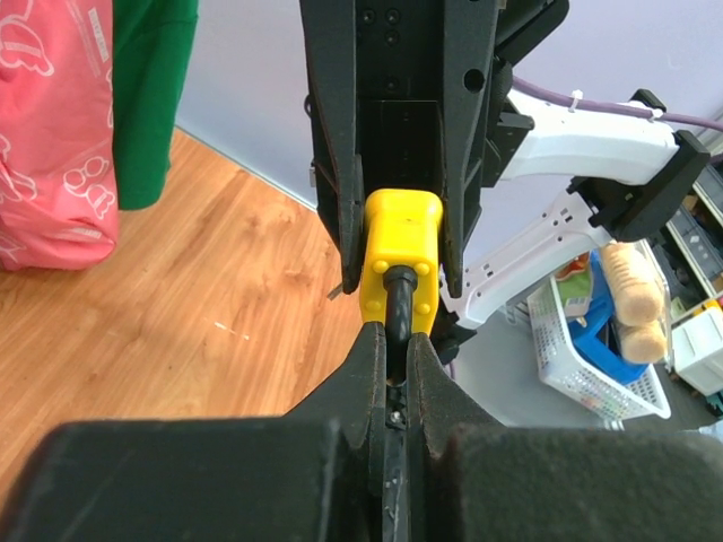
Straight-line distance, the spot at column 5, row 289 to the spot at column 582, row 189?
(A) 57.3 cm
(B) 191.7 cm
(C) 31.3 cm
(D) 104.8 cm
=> (A) 57.3 cm
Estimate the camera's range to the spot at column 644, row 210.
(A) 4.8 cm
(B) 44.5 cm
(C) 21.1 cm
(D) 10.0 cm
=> (B) 44.5 cm
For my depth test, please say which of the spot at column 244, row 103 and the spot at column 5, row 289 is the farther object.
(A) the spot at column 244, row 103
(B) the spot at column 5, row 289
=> (A) the spot at column 244, row 103
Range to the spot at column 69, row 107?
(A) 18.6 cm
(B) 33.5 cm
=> (B) 33.5 cm
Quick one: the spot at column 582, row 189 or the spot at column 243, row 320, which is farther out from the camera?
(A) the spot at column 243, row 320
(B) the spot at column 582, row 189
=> (A) the spot at column 243, row 320
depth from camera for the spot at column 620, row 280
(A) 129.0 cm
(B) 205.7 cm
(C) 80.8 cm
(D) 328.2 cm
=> (C) 80.8 cm
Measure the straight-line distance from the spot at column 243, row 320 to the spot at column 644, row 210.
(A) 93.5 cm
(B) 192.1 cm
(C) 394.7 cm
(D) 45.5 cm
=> (D) 45.5 cm
